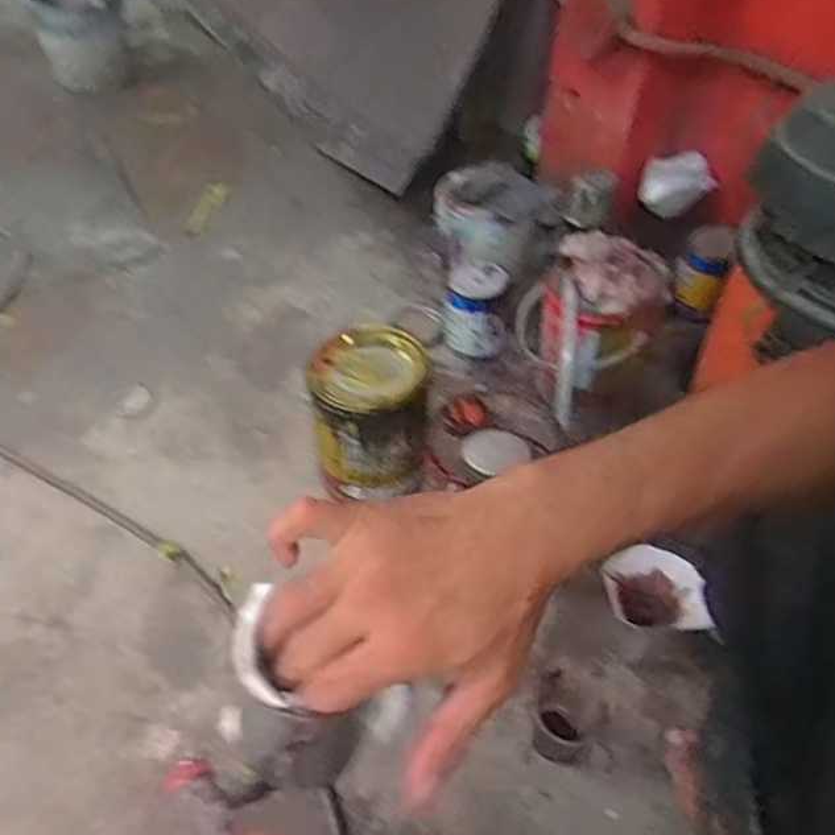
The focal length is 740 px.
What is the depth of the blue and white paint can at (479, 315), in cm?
122.7
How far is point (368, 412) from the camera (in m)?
0.93
